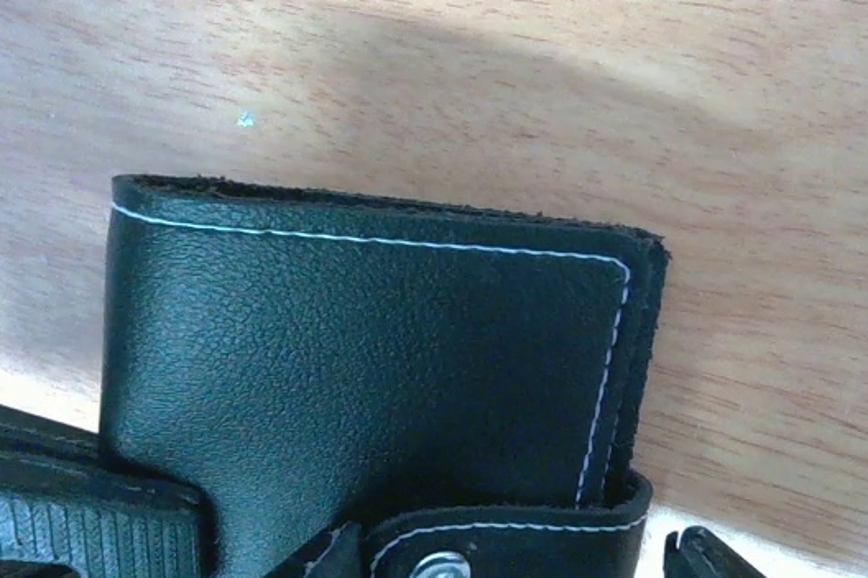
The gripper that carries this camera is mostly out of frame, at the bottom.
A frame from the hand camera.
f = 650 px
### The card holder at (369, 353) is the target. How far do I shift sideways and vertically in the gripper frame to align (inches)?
0.8in left; 1.2in up

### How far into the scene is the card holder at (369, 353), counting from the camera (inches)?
3.4in

